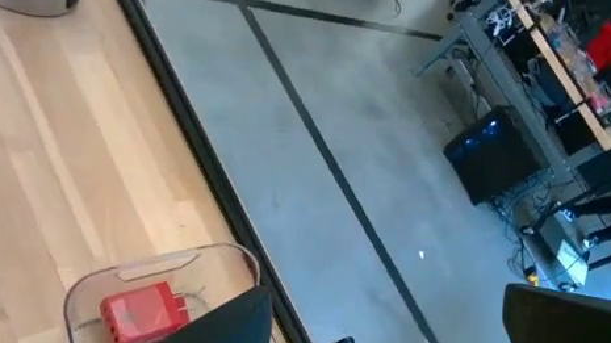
**How far would my fingertips travel in a straight line to get to the red block seen at (142, 317)? Tell me briefly.**
My estimate: 340 millimeters.

